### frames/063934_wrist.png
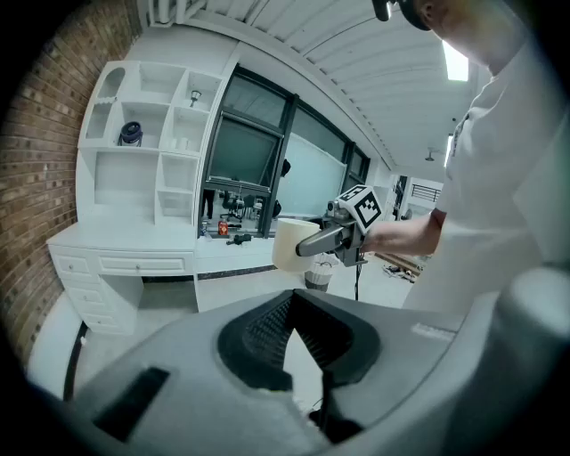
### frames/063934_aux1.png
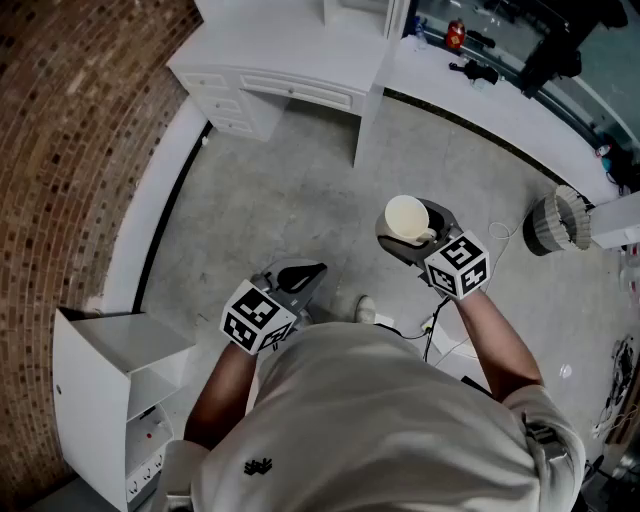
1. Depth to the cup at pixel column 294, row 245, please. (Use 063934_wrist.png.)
0.23 metres.
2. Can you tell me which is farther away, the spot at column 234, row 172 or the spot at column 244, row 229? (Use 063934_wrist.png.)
The spot at column 244, row 229.
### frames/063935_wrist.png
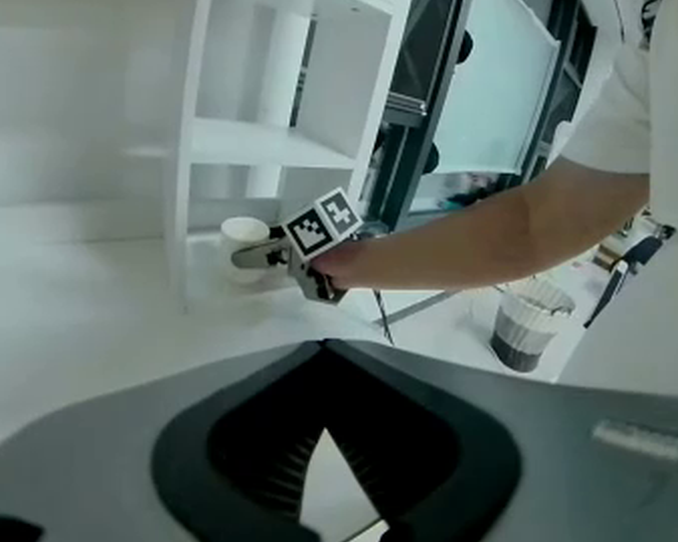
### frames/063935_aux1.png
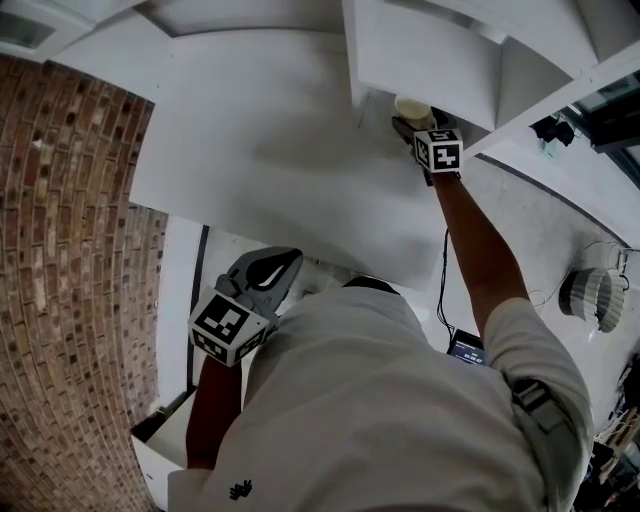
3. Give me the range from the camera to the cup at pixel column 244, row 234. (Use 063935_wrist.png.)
0.49 metres.
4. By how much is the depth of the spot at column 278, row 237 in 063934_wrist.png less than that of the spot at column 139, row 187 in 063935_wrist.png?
0.31 metres.
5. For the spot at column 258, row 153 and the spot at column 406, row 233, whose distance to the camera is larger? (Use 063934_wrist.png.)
The spot at column 258, row 153.
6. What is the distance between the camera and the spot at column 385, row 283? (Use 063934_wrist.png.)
1.97 metres.
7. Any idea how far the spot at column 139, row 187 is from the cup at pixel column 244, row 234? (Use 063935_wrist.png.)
0.30 metres.
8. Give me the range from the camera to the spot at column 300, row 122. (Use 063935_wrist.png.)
0.56 metres.
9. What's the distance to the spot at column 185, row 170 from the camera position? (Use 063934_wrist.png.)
0.97 metres.
